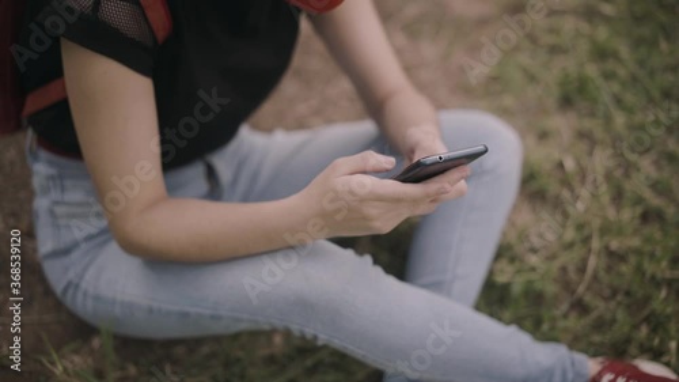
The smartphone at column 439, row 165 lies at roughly 1135 millimeters from the camera.
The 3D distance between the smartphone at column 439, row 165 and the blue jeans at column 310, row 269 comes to 215 millimeters.
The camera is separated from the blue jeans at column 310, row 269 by 1253 millimeters.
